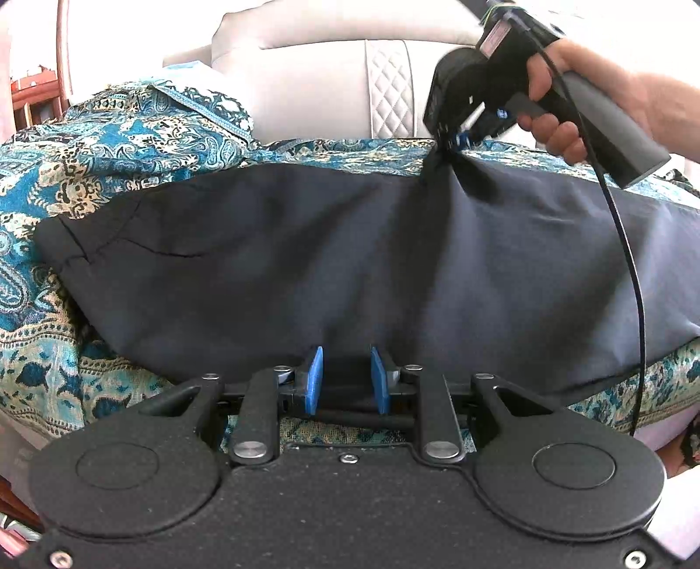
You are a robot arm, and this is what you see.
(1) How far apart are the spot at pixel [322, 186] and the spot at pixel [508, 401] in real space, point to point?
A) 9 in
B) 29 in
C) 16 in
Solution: A) 9 in
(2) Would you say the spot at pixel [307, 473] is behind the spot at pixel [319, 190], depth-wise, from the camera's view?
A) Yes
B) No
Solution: B) No
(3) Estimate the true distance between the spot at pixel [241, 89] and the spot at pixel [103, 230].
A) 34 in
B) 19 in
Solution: B) 19 in
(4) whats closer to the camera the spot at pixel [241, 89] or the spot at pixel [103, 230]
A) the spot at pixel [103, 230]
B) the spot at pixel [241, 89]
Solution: A) the spot at pixel [103, 230]
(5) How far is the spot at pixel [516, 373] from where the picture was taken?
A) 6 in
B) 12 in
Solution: A) 6 in
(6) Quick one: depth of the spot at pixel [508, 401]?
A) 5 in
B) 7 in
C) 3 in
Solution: C) 3 in
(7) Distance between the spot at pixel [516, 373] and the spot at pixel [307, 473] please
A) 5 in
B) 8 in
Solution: A) 5 in
